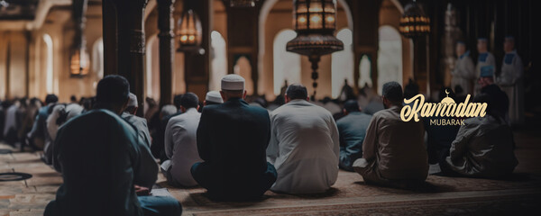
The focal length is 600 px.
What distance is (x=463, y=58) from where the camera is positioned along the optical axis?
11.7 meters

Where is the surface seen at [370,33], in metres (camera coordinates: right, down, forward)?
(2.52, -1.88, 15.18)

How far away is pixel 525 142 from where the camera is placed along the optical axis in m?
9.15

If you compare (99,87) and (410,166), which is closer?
(99,87)

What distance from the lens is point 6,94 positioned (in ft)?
60.4

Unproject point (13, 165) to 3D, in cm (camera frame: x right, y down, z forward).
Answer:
(-366, 81, 851)

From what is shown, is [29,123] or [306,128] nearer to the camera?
[306,128]

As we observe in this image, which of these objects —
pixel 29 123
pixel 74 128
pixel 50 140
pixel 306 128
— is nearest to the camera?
pixel 74 128

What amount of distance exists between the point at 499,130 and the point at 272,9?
564 inches

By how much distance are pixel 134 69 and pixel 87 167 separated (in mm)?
3168

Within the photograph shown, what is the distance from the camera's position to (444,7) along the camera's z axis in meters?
14.5

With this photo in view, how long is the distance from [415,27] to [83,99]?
5592 millimetres

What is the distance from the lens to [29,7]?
54.9 feet

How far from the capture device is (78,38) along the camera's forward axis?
1656cm

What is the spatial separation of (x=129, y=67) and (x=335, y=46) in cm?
278

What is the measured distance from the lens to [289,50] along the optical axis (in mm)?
7770

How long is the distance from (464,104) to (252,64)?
902cm

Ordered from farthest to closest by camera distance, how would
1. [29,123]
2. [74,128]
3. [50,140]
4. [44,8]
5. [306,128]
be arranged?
[44,8], [29,123], [50,140], [306,128], [74,128]

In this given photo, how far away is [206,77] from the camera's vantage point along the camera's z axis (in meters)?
14.2

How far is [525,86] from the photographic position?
12008 mm

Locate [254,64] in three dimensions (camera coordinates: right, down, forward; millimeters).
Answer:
(-398, -1102, 15102)

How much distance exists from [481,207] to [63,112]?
17.8 ft

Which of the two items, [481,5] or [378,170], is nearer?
[378,170]
